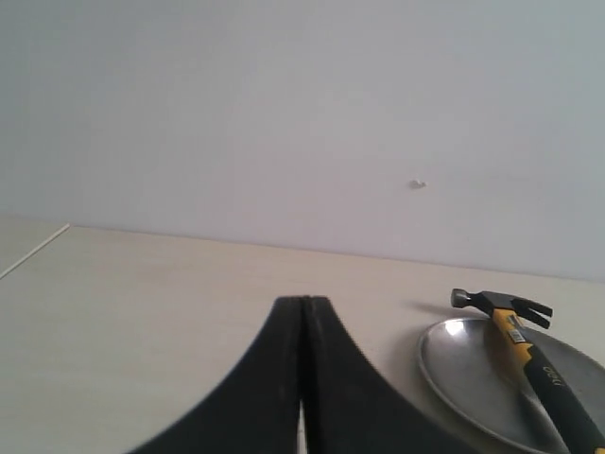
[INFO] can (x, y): Not in view
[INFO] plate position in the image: 463,364
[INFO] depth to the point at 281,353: 0.087 m
